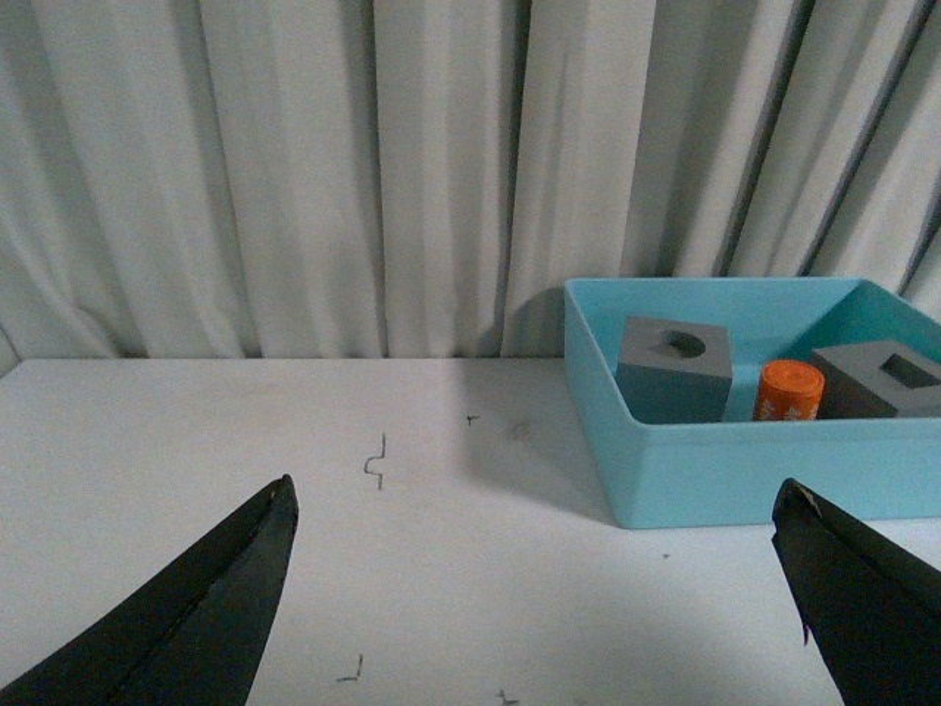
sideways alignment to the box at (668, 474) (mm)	125 right
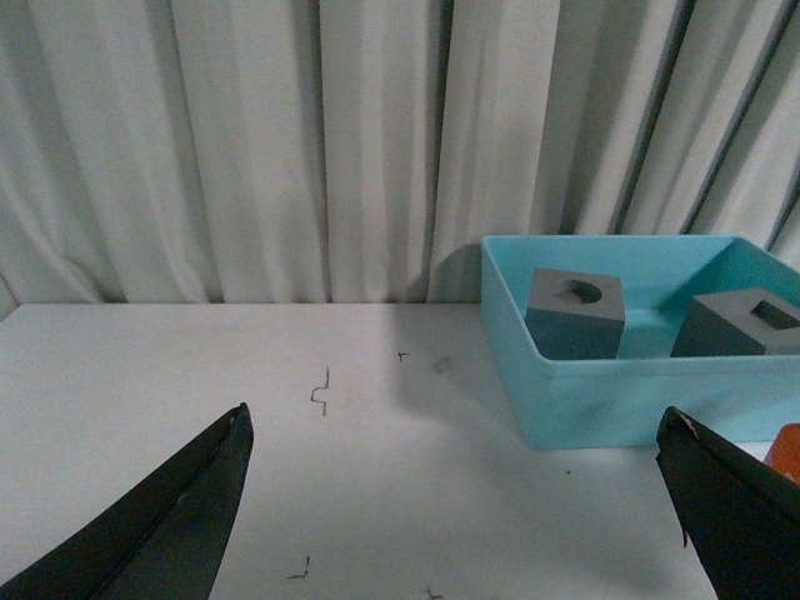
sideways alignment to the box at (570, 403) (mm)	127 right
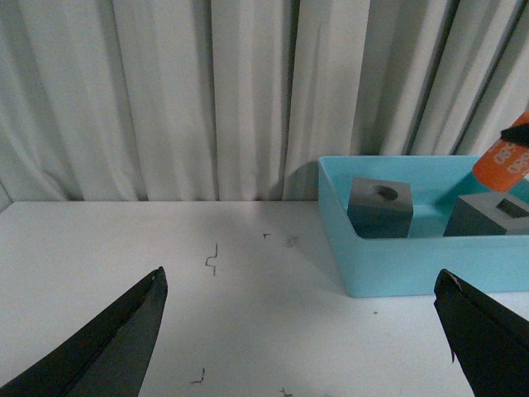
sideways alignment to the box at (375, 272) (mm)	127 right
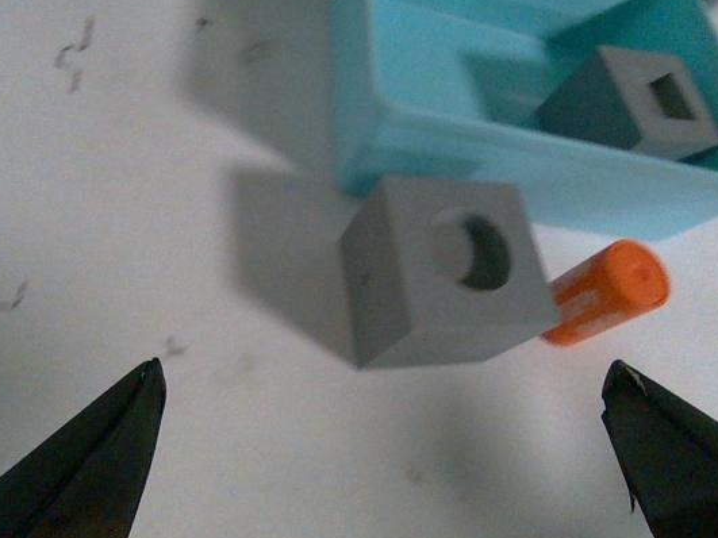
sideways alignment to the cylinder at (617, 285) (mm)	160 right
